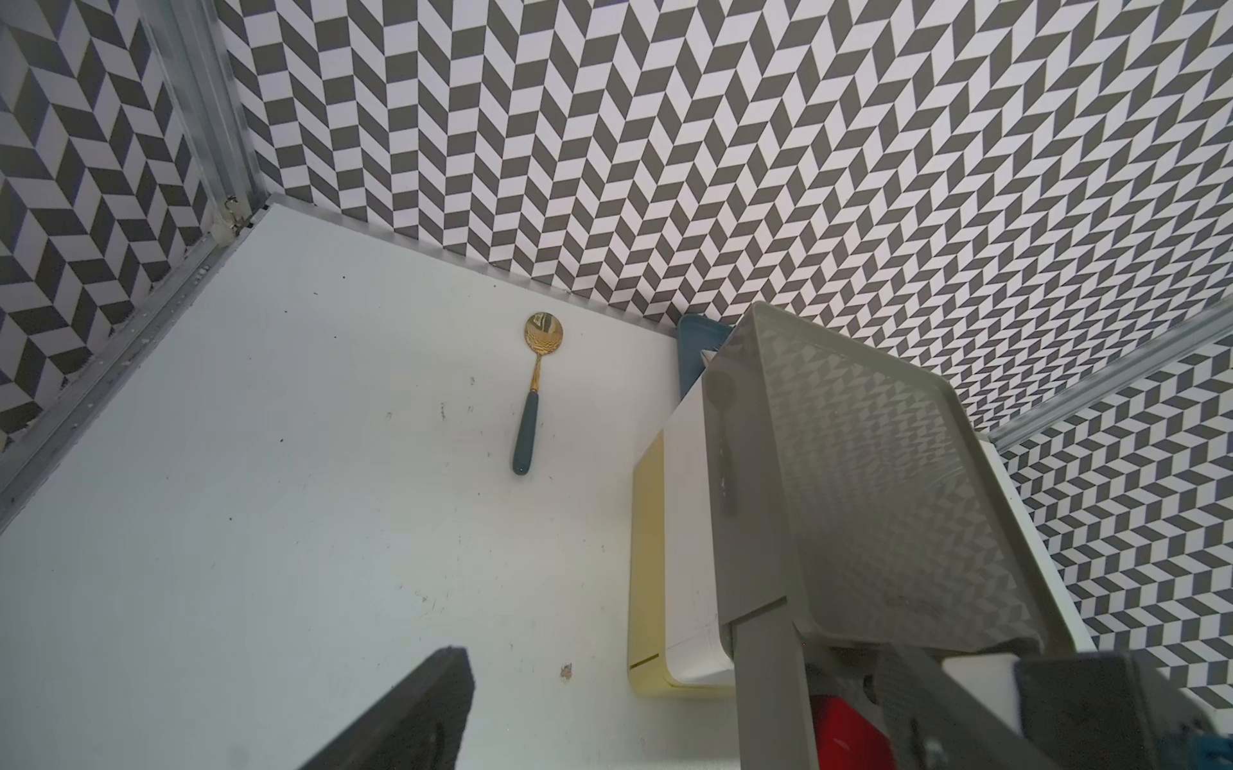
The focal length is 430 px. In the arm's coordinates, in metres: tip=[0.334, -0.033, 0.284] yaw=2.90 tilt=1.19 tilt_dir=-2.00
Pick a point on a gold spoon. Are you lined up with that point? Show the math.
Gold spoon: pixel (546, 332)
Where the gripper would land if lowered straight down: (486, 739)
Offset right in the image: about -0.018 m, after correcting for the viewing angle (in raw pixels, the point is right of the landing spot)
Offset up in the image: about 0.339 m
Image right, in the arm's axes = (cos(yaw), sin(yaw)) = (cos(2.90), sin(2.90)) = (-0.971, 0.239)
Image up, in the arm's axes = (-sin(yaw), cos(yaw)) = (-0.239, -0.971)
Move = offset right * image right + offset up * image up = -0.018 * (-0.971, 0.239) + 0.339 * (-0.239, -0.971) = (-0.064, -0.333) m
Target = tip + move = (0.334, -0.033) + (-0.064, -0.333) = (0.270, -0.366) m
Length of the move = sqrt((-0.064)^2 + (-0.333)^2) = 0.339 m
Lined up (within 0.02 m)? 0.339 >= 0.02, so no
